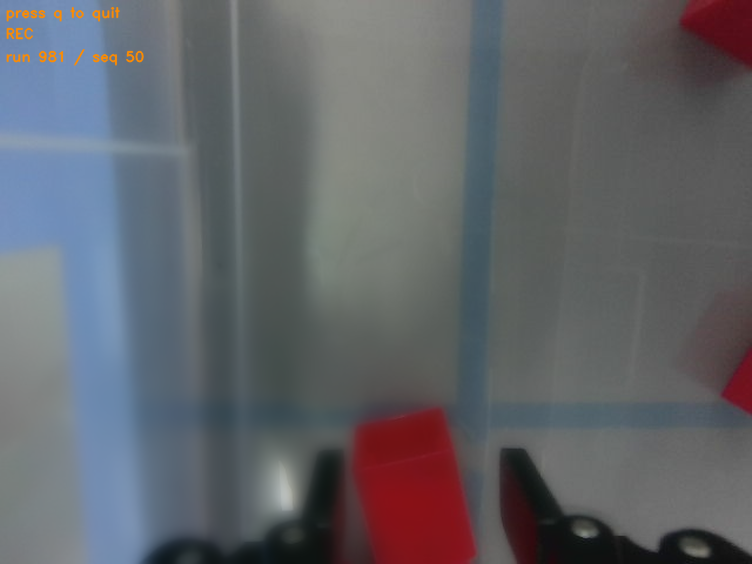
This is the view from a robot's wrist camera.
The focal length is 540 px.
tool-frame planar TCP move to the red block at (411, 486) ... Left by 0.3 centimetres, then down by 0.4 centimetres
